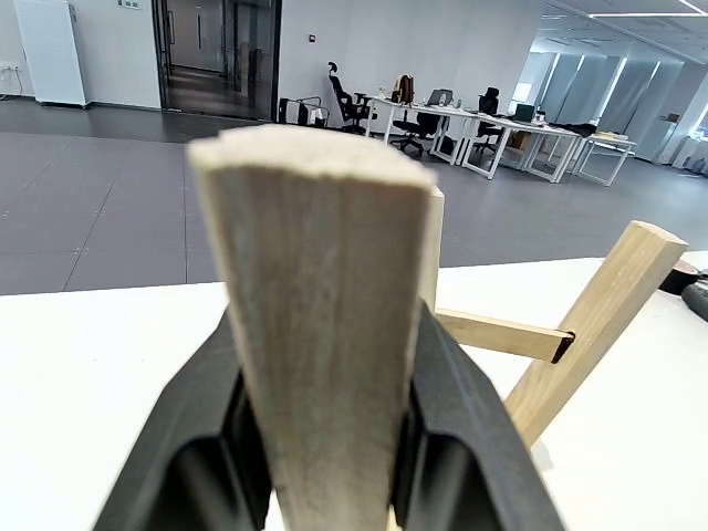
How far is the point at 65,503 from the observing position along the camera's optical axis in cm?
23.8

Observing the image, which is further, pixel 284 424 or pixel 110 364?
pixel 110 364

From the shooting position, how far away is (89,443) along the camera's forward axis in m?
0.278

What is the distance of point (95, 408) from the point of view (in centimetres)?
30.5

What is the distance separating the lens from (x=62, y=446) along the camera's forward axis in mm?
272

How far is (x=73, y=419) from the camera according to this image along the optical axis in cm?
29.2

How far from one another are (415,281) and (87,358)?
0.420m

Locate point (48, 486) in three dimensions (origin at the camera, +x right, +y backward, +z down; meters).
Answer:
(-0.225, -0.244, 0.155)

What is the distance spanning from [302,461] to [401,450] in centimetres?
1.9

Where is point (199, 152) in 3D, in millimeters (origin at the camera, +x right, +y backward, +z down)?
(-19, -42, -16)

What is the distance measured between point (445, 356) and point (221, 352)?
42mm

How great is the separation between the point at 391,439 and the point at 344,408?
0.037 feet

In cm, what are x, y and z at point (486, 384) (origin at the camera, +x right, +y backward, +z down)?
(2.4, -6.0, 1.9)

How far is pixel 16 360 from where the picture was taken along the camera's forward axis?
0.332 meters

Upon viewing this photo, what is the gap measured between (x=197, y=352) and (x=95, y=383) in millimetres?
354

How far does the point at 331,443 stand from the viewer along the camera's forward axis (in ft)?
0.200

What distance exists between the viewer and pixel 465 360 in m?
0.063

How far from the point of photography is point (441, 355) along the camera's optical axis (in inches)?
2.46

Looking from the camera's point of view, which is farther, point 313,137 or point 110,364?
point 110,364
